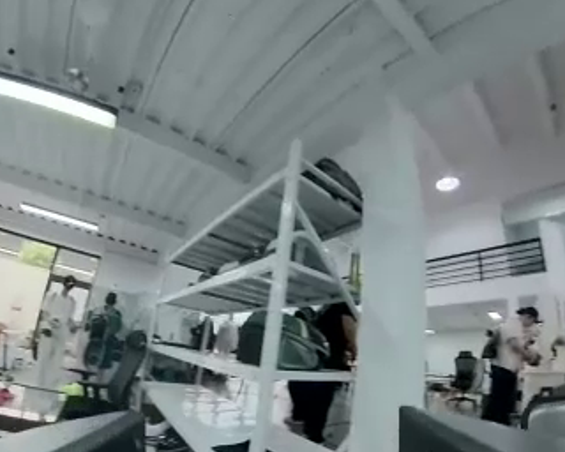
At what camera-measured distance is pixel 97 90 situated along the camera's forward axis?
1.965 m

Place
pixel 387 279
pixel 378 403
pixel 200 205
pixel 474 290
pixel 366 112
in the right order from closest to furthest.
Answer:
1. pixel 378 403
2. pixel 387 279
3. pixel 366 112
4. pixel 200 205
5. pixel 474 290

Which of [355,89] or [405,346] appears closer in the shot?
[405,346]

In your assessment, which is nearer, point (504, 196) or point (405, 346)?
point (405, 346)

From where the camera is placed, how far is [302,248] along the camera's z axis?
123.6 cm

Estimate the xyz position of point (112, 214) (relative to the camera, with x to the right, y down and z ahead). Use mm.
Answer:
(-2517, -256, 3627)

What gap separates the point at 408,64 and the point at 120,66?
2.017 metres

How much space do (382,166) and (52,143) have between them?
3.384 m

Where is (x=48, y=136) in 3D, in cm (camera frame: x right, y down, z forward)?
(-254.4, -111.5, 241.9)

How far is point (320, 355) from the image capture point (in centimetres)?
108.1

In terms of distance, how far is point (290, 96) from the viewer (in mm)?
2041

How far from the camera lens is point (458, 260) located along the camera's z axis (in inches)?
234.85

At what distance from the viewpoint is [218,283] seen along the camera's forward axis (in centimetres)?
133.4

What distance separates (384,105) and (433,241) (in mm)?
6300

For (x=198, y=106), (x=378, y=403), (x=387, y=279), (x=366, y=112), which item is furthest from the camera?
(x=198, y=106)

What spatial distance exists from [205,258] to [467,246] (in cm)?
649.2

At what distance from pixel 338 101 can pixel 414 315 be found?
1.670m

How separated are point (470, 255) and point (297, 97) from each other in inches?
236.94

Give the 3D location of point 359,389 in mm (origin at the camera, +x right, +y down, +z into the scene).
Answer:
(329, 669, 952)

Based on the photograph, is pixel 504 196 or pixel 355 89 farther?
pixel 504 196

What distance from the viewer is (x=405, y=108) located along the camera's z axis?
1660mm

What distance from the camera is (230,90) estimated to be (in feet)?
6.654

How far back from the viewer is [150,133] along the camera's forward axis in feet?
7.500
